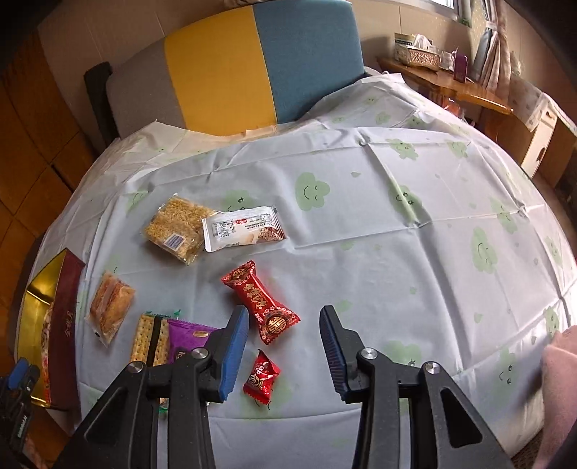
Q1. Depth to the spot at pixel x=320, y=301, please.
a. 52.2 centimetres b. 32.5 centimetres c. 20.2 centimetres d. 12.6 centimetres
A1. c

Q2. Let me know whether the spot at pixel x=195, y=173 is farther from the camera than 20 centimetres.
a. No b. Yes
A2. b

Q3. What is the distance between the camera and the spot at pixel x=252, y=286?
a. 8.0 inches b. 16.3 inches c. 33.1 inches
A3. a

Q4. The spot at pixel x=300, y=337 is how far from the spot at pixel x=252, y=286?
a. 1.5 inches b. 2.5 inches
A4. b

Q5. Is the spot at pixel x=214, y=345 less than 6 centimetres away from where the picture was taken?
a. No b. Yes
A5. a

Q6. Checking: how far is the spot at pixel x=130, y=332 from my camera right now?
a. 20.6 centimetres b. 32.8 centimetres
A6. a

